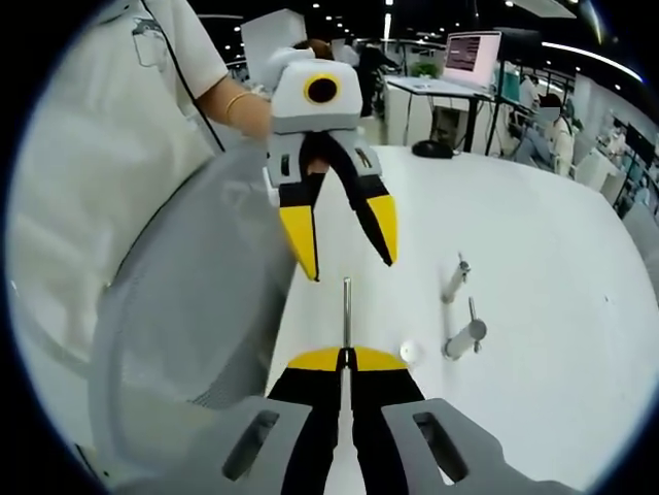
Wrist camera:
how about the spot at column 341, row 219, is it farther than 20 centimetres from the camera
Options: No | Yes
Yes
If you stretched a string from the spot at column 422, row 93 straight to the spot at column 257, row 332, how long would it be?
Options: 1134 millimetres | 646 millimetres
646 millimetres
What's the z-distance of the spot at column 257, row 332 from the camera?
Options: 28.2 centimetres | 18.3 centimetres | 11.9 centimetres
28.2 centimetres
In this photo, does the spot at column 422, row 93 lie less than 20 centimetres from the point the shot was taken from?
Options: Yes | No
No
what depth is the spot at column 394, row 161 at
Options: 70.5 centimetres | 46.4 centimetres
46.4 centimetres
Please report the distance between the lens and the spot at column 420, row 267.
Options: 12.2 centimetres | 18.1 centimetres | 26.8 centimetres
26.8 centimetres
